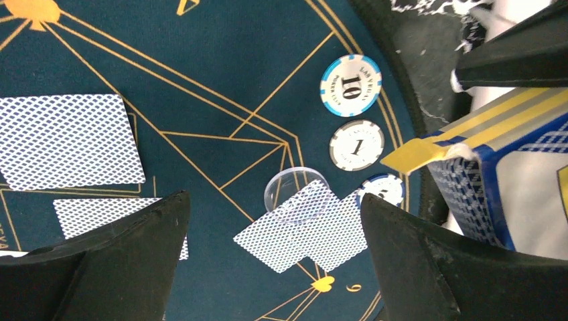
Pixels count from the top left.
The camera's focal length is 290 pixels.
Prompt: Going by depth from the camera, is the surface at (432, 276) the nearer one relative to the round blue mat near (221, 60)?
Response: Yes

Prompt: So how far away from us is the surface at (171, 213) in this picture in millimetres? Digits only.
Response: 124

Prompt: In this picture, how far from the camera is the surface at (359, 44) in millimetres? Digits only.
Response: 179

